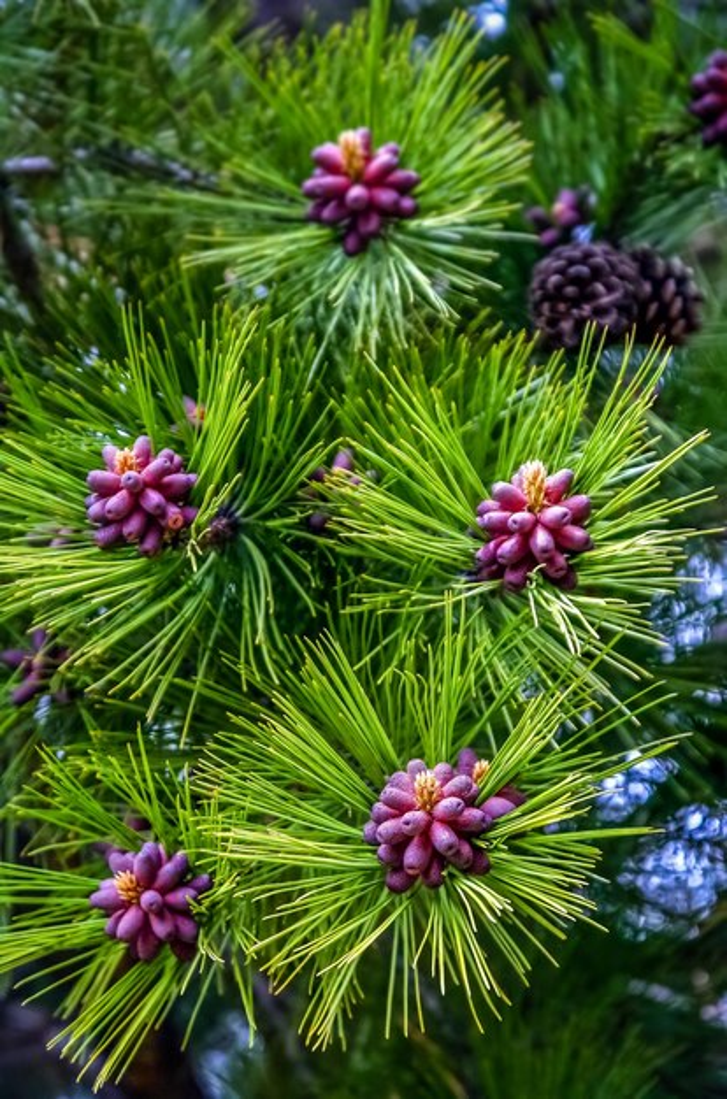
- object width the purple pollen cone located at x=434, y=820: 4.9 cm
- object width the mature brown cone located at x=583, y=292: 5.1 cm
- nearest to cam (the purple pollen cone located at x=434, y=820|the mature brown cone located at x=583, y=292): the purple pollen cone
- dist the purple pollen cone located at x=434, y=820 to the mature brown cone located at x=583, y=292: 30.2 cm
